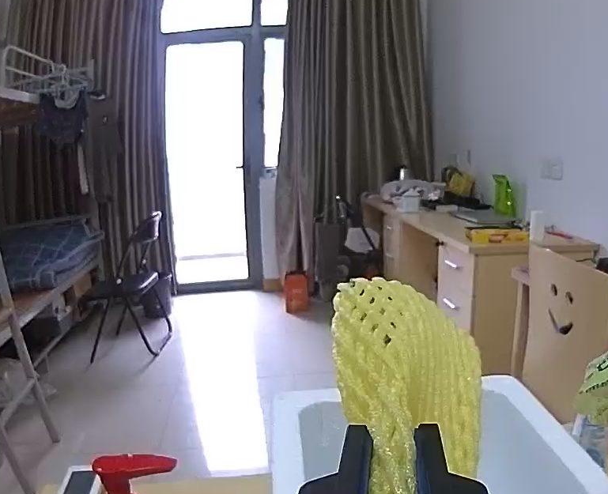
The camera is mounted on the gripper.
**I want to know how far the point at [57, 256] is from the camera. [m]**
2.8

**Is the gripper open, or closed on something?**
Closed on something

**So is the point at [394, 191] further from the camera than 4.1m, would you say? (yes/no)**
No

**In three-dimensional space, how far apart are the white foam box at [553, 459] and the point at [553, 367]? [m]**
1.0

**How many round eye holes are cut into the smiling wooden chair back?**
Two

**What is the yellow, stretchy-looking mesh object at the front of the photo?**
It is a piece of foam netting, like the kind used to protect fruit.

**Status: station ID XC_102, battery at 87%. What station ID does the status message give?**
XC_102

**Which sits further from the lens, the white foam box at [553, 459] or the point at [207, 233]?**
point at [207, 233]

